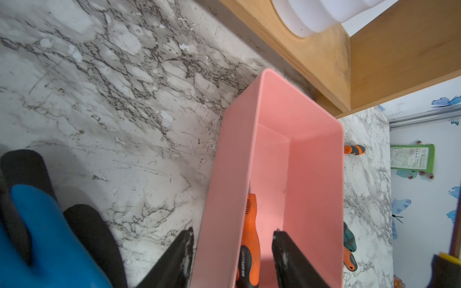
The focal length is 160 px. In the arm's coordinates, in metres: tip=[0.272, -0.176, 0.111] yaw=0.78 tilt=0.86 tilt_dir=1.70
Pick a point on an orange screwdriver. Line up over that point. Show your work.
Orange screwdriver: at (248, 265)
Where the gripper would land: (178, 210)
Offset right in the picture ≈ 0.054 m
Offset up in the picture ≈ -0.046 m
Picture right, in the arm's axes = (cos(yaw), sin(yaw)) = (cos(0.78), sin(0.78)) = (0.711, 0.703)
Picture up, in the arm's axes = (-sin(yaw), cos(yaw)) = (-0.703, 0.711)
Move = offset right * picture right + offset up * picture up = 0.054 * (0.711, 0.703) + (-0.046) * (-0.703, 0.711) = (0.071, 0.005) m
Target = tip + move = (0.272, -0.176) + (0.071, 0.005) = (0.343, -0.171) m
Distance to move = sqrt(0.071^2 + 0.005^2) = 0.071 m
Lined up before moving (within 0.02 m)? 0.071 >= 0.02, so no
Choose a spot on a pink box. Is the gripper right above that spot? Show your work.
Pink box: at (281, 142)
Where the gripper would land: (178, 210)
Offset right in the picture ≈ 0.158 m
Offset up in the picture ≈ 0.086 m
Picture right, in the arm's axes = (cos(yaw), sin(yaw)) = (cos(0.78), sin(0.78)) = (0.711, 0.703)
Picture up, in the arm's axes = (-sin(yaw), cos(yaw)) = (-0.703, 0.711)
Move = offset right * picture right + offset up * picture up = 0.158 * (0.711, 0.703) + 0.086 * (-0.703, 0.711) = (0.052, 0.172) m
Target = tip + move = (0.272, -0.176) + (0.052, 0.172) = (0.324, -0.004) m
Distance to move = sqrt(0.052^2 + 0.172^2) = 0.180 m
Lined up (within 0.02 m)? 0.180 >= 0.02, so no
